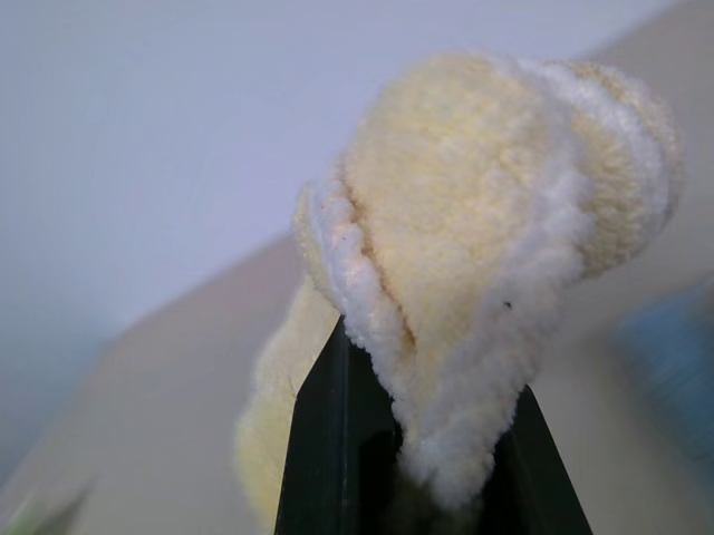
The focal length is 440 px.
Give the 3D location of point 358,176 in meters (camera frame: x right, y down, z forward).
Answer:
(0.001, -0.016, 0.075)

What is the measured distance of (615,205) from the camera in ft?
0.215

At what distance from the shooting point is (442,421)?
0.057 m

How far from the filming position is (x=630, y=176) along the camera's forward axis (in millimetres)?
66

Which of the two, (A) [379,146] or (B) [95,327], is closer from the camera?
(A) [379,146]

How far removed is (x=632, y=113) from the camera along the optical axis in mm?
69

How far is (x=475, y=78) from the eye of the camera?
68 mm

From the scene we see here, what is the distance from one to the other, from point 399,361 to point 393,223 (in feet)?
0.068

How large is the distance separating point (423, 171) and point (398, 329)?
24 mm

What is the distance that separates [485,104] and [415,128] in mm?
12

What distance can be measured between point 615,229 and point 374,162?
0.128 feet

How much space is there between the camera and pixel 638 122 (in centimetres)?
6.9

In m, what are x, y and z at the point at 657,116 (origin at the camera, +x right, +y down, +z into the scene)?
(0.052, -0.026, 0.074)

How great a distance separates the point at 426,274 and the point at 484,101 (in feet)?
0.090

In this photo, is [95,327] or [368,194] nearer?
[368,194]

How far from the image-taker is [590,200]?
0.206 feet

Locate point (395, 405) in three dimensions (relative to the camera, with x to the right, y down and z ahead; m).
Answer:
(0.006, 0.019, 0.060)

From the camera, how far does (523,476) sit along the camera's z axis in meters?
0.055

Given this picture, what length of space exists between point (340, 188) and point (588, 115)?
0.132 ft

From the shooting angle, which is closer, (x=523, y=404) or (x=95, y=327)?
(x=523, y=404)

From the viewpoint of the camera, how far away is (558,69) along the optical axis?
70 mm
